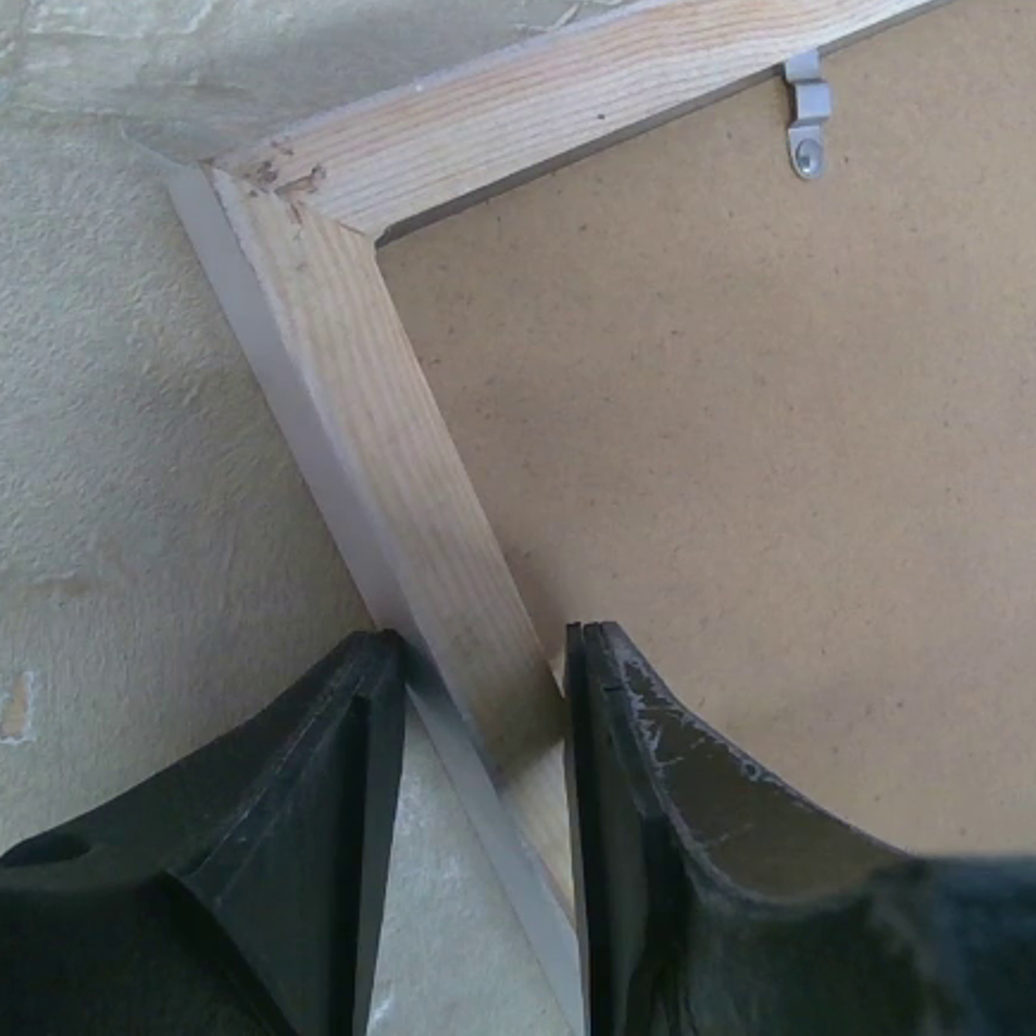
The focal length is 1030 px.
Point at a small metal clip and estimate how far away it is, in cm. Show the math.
Location: (801, 70)
Edge pixels: (805, 53), (813, 177)
Apparent size = √((813 - 805)² + (177 - 53)²) = 124 px
Real size ≈ 2.1 cm
Distance = focal length · real size / apparent size = 1030 · 2.1 / 124 = 17.4 cm
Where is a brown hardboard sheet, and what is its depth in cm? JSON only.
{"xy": [1010, 429], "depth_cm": 21.3}
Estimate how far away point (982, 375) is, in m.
0.208
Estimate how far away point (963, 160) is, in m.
0.201
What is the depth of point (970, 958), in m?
0.031
